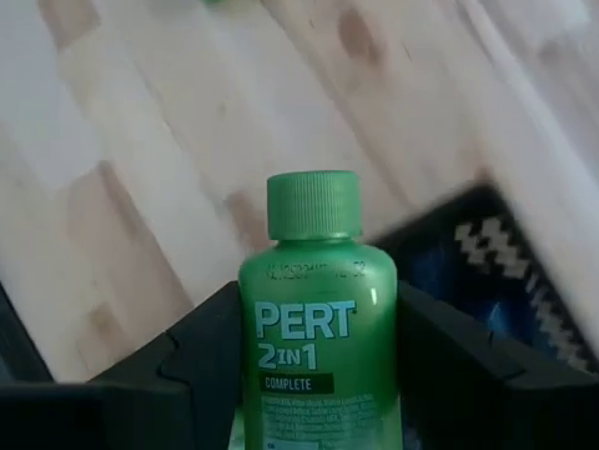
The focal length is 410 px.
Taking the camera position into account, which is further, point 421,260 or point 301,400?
point 421,260

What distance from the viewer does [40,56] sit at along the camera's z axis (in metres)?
0.231

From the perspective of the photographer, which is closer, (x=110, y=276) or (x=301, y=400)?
(x=301, y=400)

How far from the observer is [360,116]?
22.2 centimetres

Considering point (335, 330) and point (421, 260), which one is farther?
point (421, 260)

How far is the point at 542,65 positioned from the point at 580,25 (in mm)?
28

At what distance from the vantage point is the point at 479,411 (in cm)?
6.4

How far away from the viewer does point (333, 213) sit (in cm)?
8.8

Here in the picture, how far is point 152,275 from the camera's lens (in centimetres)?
22.6

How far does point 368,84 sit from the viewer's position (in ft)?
0.728

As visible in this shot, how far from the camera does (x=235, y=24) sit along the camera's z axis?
226mm

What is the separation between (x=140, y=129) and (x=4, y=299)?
0.416 ft

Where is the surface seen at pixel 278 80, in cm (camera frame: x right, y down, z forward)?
(-1.2, -8.0, 22.4)

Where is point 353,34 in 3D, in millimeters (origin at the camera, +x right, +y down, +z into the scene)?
(29, -104, 223)

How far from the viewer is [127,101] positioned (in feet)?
0.749

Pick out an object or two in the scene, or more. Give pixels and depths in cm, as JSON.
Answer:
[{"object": "green bottle", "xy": [315, 325], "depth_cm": 8.3}]

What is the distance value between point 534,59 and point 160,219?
0.220 meters

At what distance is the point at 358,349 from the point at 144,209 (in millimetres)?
178
